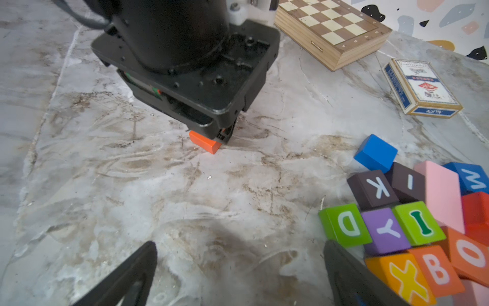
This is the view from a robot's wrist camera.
Prompt: Left or right: which way must the jaws travel to line up with the orange block seen at <398, 270>?
[A] right
[B] left
Response: A

Prompt: How far left/right, up/down and in/out from the fingertips is the blue-edged card pack seen at <423, 96>?
[A] right 0.232m / down 0.049m / forward 0.166m
[B] right 0.232m / up 0.049m / forward 0.166m
[C] left 0.232m / up 0.049m / forward 0.166m
[D] left 0.232m / down 0.049m / forward 0.166m
Response: B

Prompt: Give the distance from the end effector fingertips to the wooden chessboard box seen at <338, 34>.
[A] 0.075m
[B] 0.152m
[C] 0.307m
[D] 0.037m
Response: C

